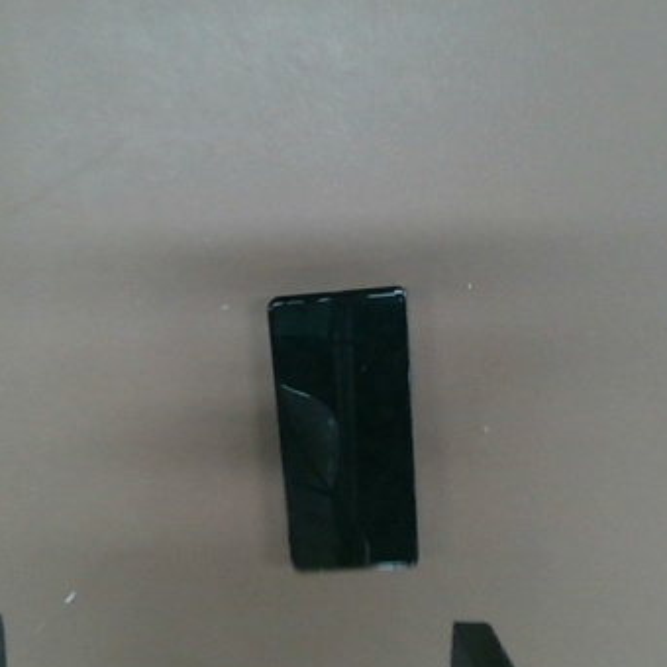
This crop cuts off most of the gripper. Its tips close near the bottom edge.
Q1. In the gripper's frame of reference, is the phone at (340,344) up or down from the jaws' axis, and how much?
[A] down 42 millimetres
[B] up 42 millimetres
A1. [B] up 42 millimetres

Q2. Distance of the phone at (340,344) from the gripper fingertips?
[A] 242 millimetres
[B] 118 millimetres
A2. [A] 242 millimetres

